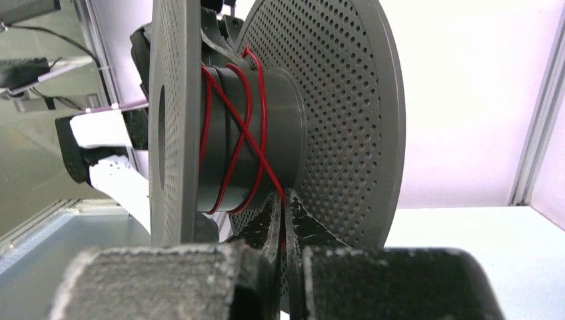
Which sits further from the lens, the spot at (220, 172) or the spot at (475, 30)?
the spot at (475, 30)
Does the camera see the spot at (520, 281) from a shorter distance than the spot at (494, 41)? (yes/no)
yes
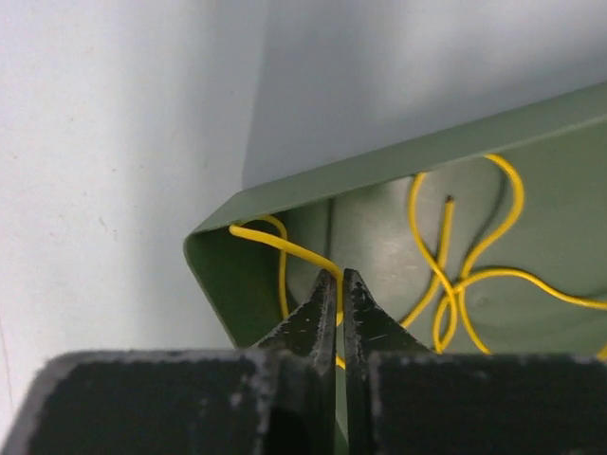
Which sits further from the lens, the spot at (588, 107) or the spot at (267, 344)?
the spot at (588, 107)
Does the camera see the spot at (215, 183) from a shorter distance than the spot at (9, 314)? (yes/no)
yes
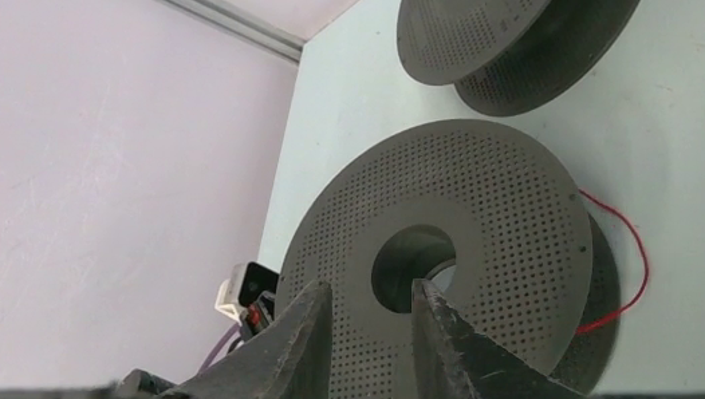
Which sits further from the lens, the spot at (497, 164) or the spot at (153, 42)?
the spot at (153, 42)
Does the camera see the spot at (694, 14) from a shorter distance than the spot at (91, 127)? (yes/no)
yes
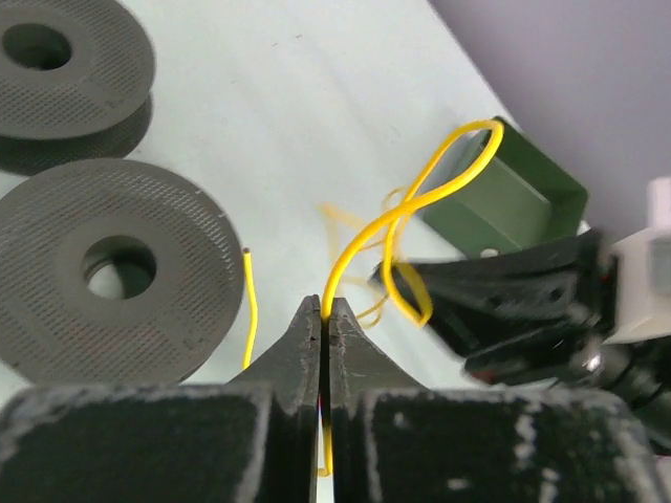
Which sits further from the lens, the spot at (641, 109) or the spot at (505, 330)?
the spot at (641, 109)
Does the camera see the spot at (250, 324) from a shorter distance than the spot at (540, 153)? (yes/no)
yes
